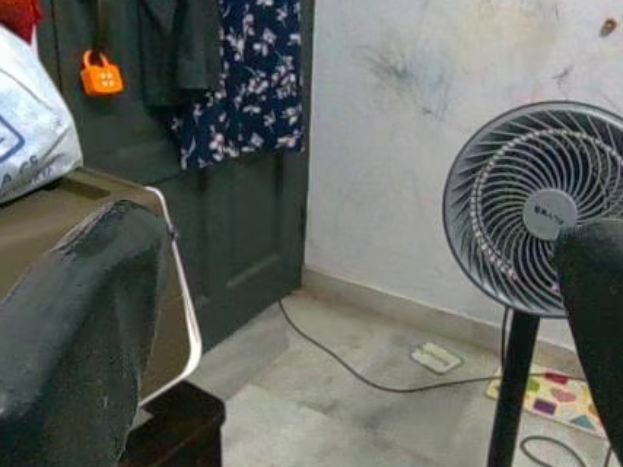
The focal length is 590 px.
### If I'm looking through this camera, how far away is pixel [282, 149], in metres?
~1.479 m.

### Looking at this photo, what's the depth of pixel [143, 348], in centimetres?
~8.9 cm.

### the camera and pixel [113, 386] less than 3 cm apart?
No.

